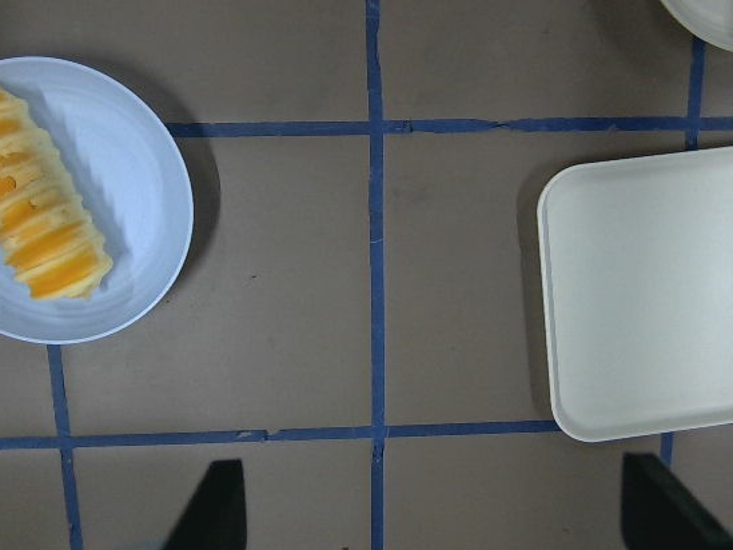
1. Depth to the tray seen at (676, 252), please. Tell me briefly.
18.9 in or so.
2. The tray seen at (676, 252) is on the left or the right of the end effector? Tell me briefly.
Should be right.
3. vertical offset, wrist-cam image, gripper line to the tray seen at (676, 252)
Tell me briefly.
Go 0.9 in up.
